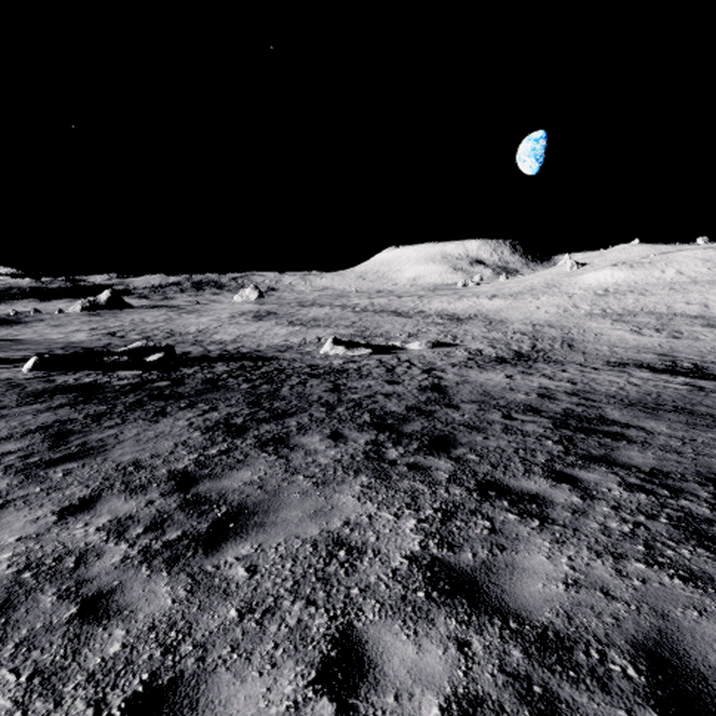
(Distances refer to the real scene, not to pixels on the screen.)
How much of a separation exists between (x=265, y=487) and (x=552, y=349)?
2958 cm

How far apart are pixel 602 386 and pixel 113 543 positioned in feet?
51.4

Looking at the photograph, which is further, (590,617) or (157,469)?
(157,469)

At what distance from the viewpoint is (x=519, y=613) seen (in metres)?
3.38

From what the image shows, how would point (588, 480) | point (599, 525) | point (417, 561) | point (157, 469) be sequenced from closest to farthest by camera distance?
point (417, 561) < point (599, 525) < point (588, 480) < point (157, 469)

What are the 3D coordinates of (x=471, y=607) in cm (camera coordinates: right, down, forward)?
(83, 179, 349)

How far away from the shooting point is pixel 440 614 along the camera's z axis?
11.3ft

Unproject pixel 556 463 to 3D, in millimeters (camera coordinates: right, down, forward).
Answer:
(2896, 1520, 6736)

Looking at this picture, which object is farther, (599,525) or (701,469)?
(701,469)

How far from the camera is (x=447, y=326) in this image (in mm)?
49934

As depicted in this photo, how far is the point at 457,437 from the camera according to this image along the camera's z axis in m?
8.65

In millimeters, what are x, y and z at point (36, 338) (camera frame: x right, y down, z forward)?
(-36883, -2526, 58261)

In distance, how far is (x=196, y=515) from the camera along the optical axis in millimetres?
5448

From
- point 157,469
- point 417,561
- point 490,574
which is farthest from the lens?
point 157,469

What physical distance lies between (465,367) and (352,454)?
16.6 m

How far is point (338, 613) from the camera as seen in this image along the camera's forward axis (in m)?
3.57

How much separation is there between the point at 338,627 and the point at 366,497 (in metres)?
2.35

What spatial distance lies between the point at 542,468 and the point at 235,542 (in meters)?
4.15

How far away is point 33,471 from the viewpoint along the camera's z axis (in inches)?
282

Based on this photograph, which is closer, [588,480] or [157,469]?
[588,480]

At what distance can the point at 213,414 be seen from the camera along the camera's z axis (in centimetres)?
1100

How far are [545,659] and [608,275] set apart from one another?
74617 millimetres

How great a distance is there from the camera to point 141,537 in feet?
16.3
